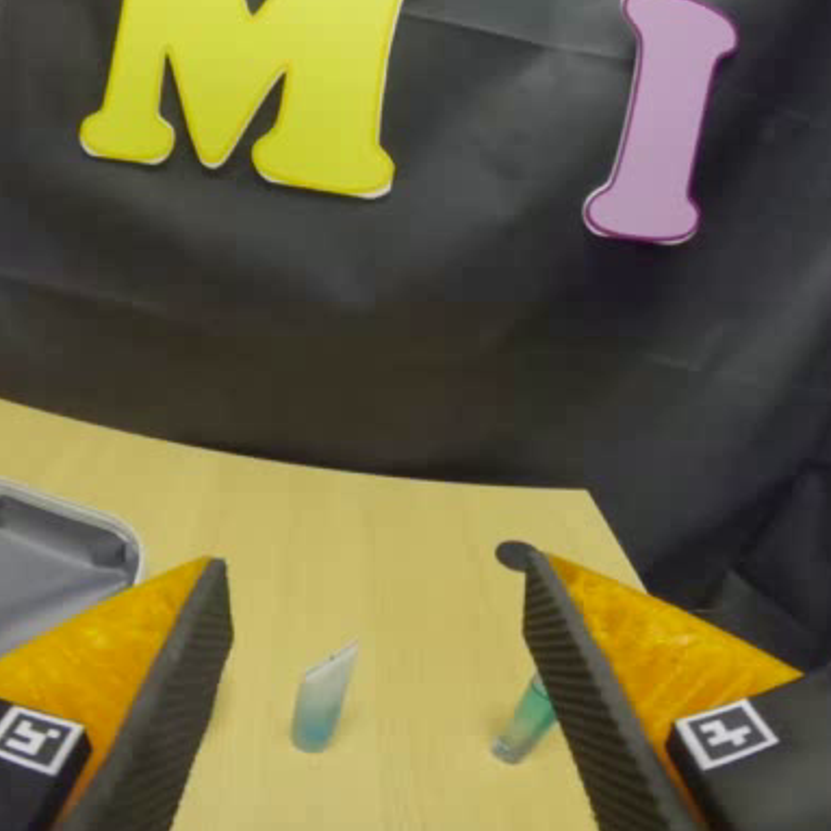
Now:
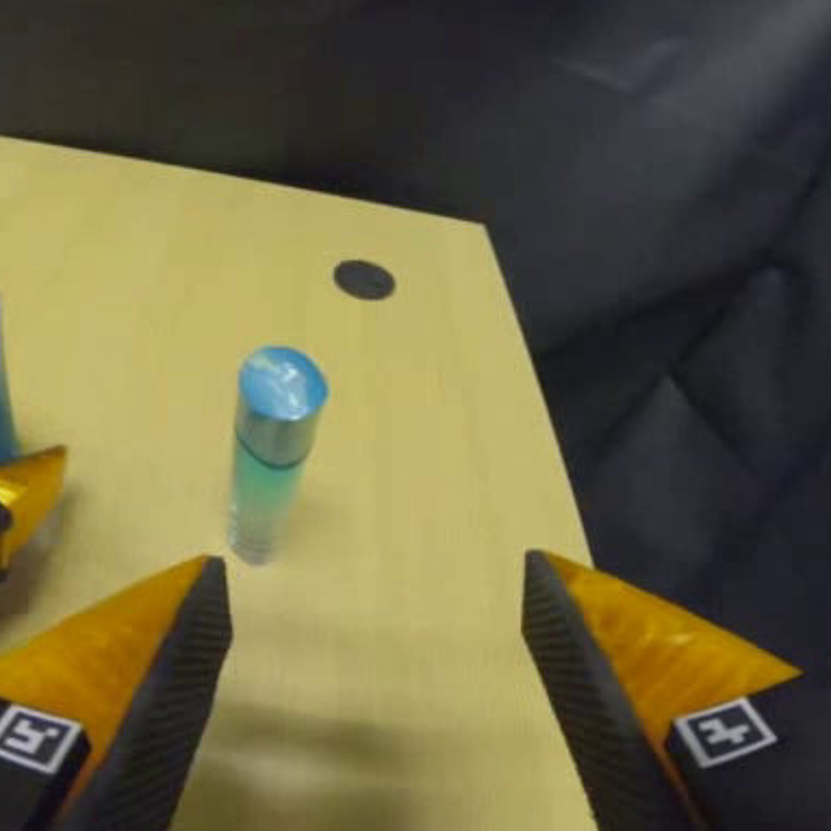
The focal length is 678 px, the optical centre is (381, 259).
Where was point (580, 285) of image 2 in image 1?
[667, 521]
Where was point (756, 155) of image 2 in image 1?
[796, 395]
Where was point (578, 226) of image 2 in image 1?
[664, 477]
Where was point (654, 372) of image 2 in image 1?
[722, 567]
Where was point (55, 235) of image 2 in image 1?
[270, 539]
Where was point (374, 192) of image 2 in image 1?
[500, 477]
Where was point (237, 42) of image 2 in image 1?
[398, 369]
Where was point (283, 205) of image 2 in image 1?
[435, 494]
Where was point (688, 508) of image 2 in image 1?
hidden
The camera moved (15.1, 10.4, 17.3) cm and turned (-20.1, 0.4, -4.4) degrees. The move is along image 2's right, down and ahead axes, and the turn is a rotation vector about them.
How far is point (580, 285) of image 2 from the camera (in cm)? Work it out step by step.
In image 1: (667, 521)
Lens distortion: too large to triangulate
Depth ≈ 79.3 cm
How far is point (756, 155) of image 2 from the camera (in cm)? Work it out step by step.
In image 1: (796, 395)
Lens distortion: too large to triangulate
Depth ≈ 69.2 cm
